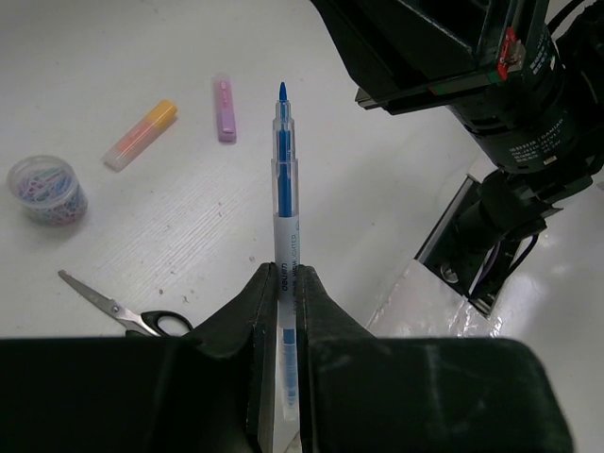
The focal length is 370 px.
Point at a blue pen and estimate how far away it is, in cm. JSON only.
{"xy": [284, 162], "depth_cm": 12.8}
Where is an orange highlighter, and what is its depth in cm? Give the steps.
Pixel: (142, 136)
Edge pixels: (109, 166), (174, 105)
Apparent size = √((174 - 109)² + (166 - 105)²) = 89 px
Physical size ≈ 11.7 cm
Depth = focal length · physical size / apparent size = 370 · 11.7 / 89 = 48.6 cm
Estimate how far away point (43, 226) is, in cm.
39.5
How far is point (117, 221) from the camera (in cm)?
41.9
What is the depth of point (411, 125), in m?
0.624
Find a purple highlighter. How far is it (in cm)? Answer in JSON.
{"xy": [223, 92], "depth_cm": 52.5}
